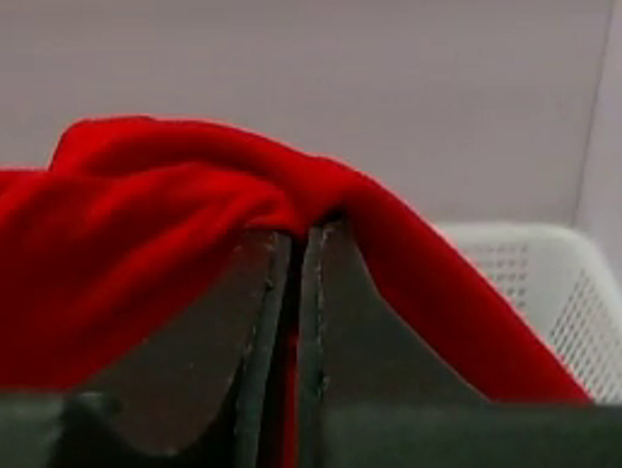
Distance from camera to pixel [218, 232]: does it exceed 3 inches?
Yes.
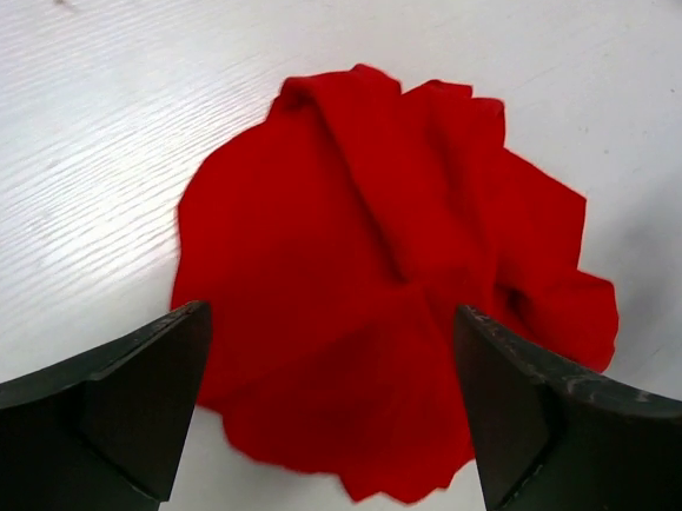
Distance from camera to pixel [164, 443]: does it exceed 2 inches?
Yes.
